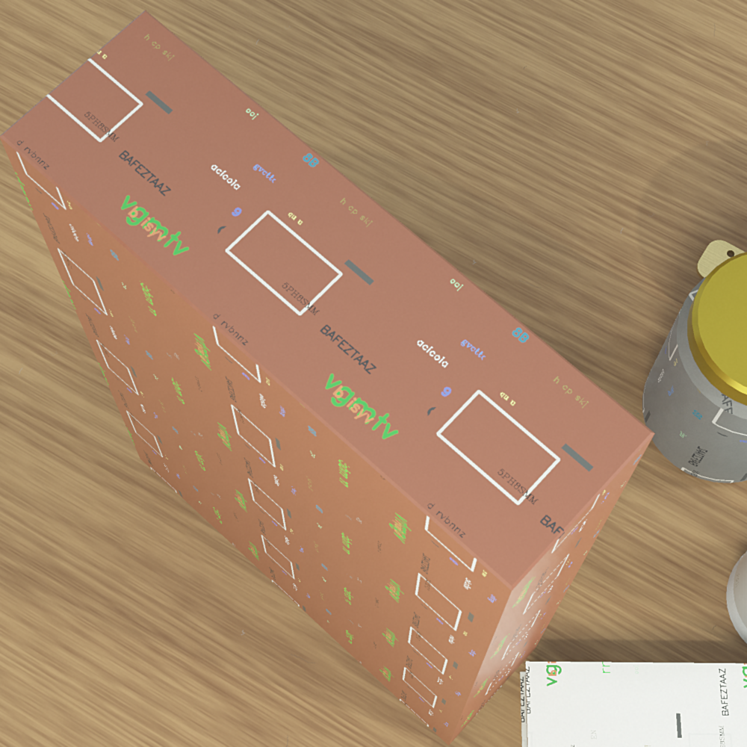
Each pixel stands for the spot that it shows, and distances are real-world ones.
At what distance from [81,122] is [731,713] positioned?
0.398 m

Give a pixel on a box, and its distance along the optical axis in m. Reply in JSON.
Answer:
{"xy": [320, 374], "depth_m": 0.427}

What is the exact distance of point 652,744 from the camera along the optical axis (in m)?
0.673

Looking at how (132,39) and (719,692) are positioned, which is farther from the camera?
(719,692)

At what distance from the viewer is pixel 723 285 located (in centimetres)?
65.5

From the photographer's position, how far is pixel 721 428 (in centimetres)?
67.4

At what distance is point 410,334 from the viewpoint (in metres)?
0.431

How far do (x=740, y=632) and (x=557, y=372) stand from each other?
1.088ft

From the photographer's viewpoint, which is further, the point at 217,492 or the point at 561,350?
the point at 561,350

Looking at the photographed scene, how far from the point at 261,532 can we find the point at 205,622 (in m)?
0.097

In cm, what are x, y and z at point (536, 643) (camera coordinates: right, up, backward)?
(7.3, -12.1, -69.4)

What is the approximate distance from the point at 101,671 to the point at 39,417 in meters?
0.128

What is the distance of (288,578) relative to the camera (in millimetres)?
678

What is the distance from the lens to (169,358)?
51.3 cm

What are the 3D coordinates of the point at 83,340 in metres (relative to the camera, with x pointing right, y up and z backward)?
(-0.144, 0.016, -0.766)

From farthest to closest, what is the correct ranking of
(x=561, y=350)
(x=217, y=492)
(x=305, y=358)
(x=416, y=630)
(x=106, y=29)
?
(x=106, y=29) > (x=561, y=350) > (x=217, y=492) > (x=416, y=630) > (x=305, y=358)

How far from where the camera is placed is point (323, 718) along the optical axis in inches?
27.63

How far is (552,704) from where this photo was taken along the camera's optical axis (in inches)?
26.71
